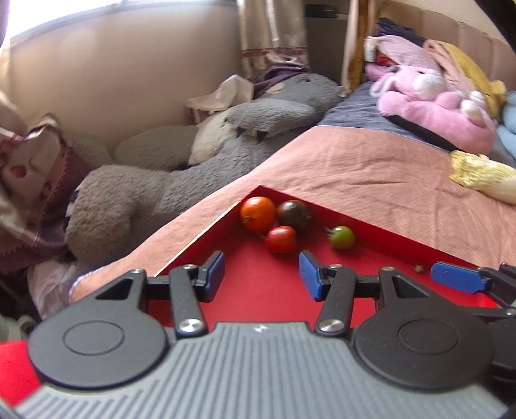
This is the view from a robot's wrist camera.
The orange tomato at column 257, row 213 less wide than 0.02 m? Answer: no
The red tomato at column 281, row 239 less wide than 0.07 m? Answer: yes
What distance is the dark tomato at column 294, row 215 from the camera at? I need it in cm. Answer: 26.0 cm
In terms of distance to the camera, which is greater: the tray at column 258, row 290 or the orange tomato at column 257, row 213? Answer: the orange tomato
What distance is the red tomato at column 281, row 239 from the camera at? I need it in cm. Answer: 24.3 cm
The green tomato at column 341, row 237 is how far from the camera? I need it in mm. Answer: 250 mm
